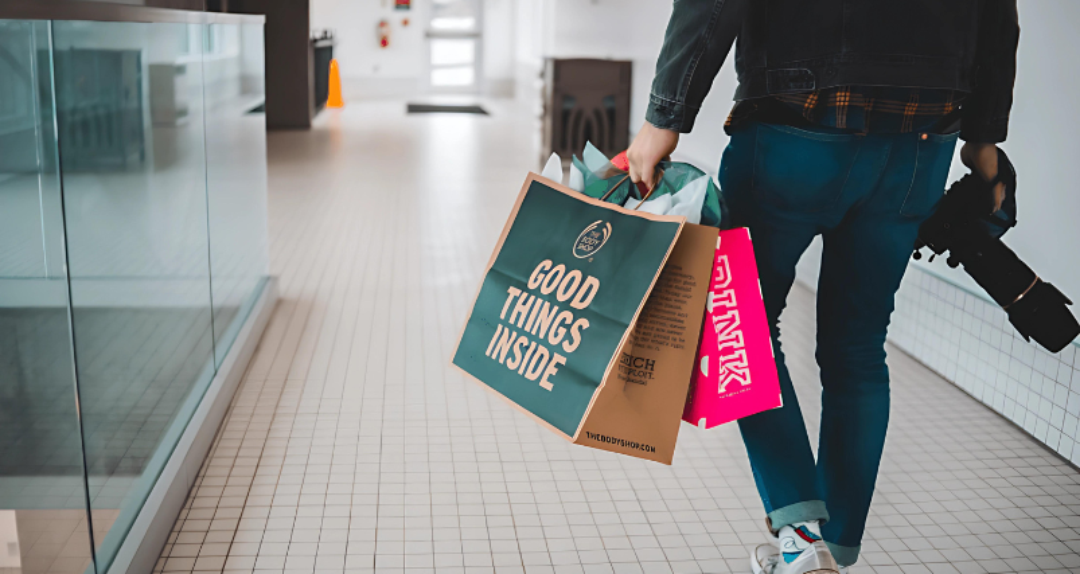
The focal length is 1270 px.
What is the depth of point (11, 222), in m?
2.313
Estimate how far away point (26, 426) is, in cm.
238.5
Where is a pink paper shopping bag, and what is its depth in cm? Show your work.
Pixel: (733, 340)
Endpoints: (728, 421), (741, 227)
Size in the image = sqrt((741 - 728)^2 + (421 - 227)^2) = 194 px
Actual size ≈ 36.6 cm
Depth = focal length * actual size / size in the image = 1270 * 36.6 / 194 = 239.6 cm
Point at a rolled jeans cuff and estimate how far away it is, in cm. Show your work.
Pixel: (798, 514)
Endpoints: (769, 519), (826, 510)
Size in the image = sqrt((826 - 769)^2 + (519 - 510)^2) = 58 px
Actual size ≈ 11.9 cm
Depth = focal length * actual size / size in the image = 1270 * 11.9 / 58 = 260.6 cm
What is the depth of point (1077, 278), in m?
3.697
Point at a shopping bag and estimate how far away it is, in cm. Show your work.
Pixel: (591, 319)
Endpoints: (553, 182), (628, 453)
Size in the image = sqrt((628 - 553)^2 + (453 - 182)^2) = 281 px
Actual size ≈ 53.8 cm
Depth = focal length * actual size / size in the image = 1270 * 53.8 / 281 = 243.2 cm
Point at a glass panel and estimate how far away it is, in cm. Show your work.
Pixel: (236, 175)
Endpoints: (219, 363), (236, 27)
Size in the image = sqrt((236 - 219)^2 + (363 - 27)^2) = 336 px
Actual size ≈ 114.0 cm
Depth = focal length * actual size / size in the image = 1270 * 114.0 / 336 = 430.9 cm
